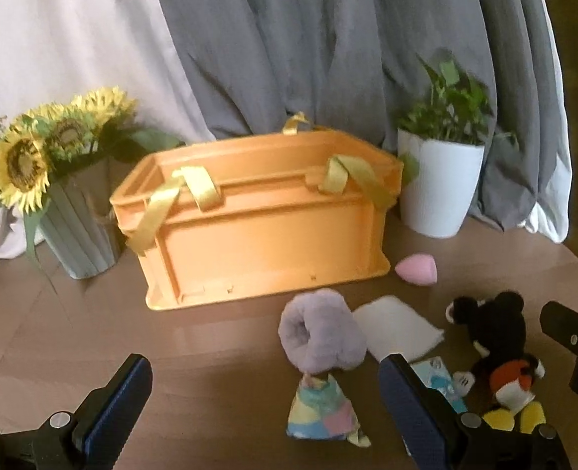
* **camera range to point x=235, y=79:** 17.3 inches.
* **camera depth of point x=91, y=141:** 10.9 inches.
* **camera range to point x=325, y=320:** 9.3 inches.
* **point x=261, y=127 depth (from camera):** 19.5 inches.
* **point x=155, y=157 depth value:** 15.6 inches.
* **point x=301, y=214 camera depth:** 11.9 inches.
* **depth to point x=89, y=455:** 1.9 inches.
